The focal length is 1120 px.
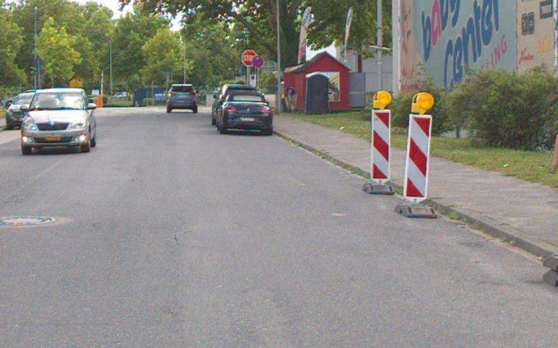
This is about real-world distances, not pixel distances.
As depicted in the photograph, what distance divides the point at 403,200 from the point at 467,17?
28464 mm

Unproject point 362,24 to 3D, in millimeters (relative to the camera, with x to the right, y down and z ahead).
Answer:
(4903, -8384, 65973)

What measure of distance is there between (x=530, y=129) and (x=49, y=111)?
11.4m

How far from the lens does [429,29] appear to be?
4852 cm

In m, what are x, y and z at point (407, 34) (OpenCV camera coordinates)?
(6.06, -6.29, 53.11)

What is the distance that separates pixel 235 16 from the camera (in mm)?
68249

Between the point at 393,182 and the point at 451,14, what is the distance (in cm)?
2777

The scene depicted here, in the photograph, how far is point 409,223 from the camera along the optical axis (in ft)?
43.8

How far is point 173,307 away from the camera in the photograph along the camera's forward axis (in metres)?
7.94

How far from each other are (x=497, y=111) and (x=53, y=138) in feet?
34.1

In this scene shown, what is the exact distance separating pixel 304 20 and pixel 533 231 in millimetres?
51382

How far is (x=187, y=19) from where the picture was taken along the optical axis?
70.9m

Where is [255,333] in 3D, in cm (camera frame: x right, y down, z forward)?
(-15, 96, 724)

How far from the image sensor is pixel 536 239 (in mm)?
11634

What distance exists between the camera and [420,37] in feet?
165

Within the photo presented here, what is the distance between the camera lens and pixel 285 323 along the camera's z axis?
7.49 m

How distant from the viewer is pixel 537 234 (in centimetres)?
1189
